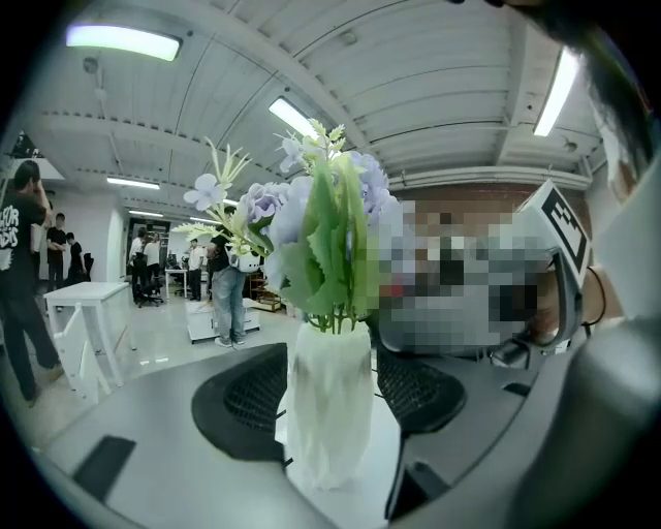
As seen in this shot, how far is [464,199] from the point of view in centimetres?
195.0

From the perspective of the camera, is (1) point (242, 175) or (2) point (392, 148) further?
(1) point (242, 175)

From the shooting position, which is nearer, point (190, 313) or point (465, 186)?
point (190, 313)

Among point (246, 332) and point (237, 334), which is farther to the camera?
point (246, 332)

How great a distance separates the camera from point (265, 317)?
8.721 ft

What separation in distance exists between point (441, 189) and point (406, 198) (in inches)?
24.77

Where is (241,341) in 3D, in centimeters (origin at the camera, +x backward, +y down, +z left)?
(-164.7, 92.4, 112.4)

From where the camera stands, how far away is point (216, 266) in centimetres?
142.8

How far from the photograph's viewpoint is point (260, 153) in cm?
216.1

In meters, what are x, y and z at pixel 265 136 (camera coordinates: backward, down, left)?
(-1.798, -1.897, 0.981)

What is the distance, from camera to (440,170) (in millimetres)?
1802

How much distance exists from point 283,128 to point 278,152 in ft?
1.867

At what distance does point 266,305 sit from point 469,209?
4125 mm

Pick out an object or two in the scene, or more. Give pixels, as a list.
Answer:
- white vase (328, 414)

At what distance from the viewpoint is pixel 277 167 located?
8.642 ft

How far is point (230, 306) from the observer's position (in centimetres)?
161.0

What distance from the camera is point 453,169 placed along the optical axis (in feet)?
5.518

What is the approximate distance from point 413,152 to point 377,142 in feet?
2.010
